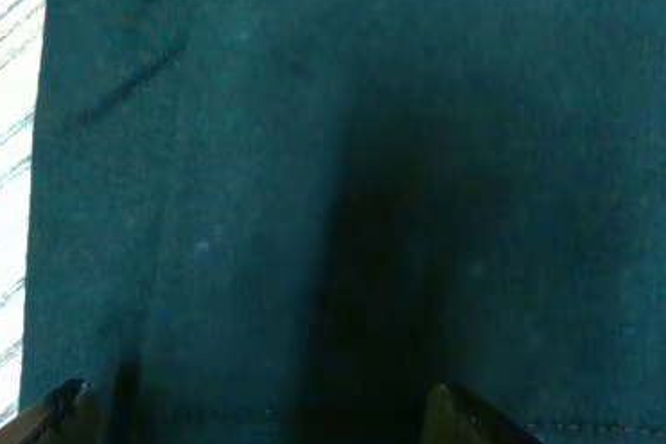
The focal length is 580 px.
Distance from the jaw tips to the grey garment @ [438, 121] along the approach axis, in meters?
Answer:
0.032 meters
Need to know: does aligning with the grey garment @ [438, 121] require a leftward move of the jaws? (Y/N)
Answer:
N
